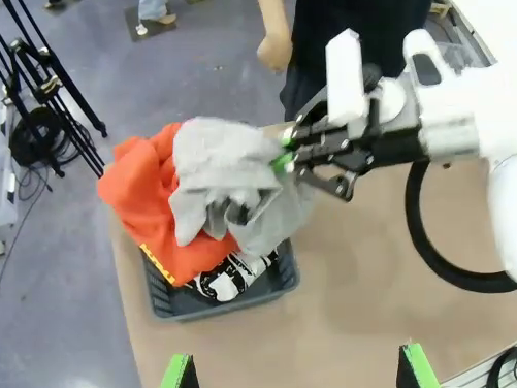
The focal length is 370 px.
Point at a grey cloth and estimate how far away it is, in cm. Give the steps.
Pixel: (230, 191)
Edges: (234, 237), (249, 126)
Apparent size = √((249 - 234)² + (237 - 126)²) = 112 px
True size ≈ 12.5 cm
Distance = focal length · true size / apparent size = 370 · 12.5 / 112 = 41.3 cm
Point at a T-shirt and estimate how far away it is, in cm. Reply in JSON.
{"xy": [382, 15], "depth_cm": 73.2}
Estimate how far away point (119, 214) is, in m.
0.49
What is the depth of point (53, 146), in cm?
162.5
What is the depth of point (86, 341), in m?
1.37
